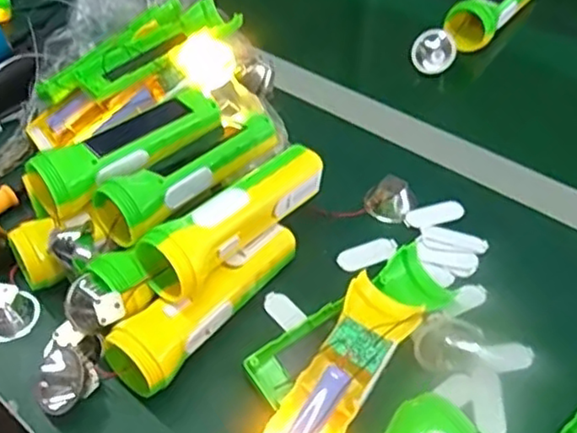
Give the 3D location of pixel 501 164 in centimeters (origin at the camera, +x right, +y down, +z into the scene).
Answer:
(18.3, -4.5, 58.0)

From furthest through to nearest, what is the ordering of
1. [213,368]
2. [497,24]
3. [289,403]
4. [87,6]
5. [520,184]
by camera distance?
[497,24] > [87,6] > [520,184] > [213,368] > [289,403]

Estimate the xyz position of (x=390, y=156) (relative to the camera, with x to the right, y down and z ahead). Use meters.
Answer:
(0.095, -0.056, 0.617)

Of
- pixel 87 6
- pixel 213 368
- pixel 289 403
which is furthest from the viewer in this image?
pixel 87 6

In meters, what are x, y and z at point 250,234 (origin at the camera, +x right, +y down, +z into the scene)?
(-0.029, 0.013, 0.485)

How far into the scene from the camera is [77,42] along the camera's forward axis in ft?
2.160

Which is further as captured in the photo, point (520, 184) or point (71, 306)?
point (520, 184)

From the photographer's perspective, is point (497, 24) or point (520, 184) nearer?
point (520, 184)

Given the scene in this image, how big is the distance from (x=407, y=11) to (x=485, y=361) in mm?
852

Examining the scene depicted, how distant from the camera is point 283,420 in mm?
418

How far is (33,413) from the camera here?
17.45 inches

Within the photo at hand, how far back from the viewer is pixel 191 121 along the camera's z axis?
21.27 inches

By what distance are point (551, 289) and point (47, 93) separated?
468 mm

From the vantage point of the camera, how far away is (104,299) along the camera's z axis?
0.433 m

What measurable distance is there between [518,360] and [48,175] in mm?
366

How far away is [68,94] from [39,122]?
0.045 m

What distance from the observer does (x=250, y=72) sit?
58.3cm

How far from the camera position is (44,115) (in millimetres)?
604

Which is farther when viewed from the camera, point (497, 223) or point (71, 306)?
point (497, 223)

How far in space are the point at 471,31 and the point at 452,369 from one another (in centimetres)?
43.3

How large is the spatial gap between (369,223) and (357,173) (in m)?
0.078

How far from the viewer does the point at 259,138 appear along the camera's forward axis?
1.794 ft

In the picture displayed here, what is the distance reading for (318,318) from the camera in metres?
0.467
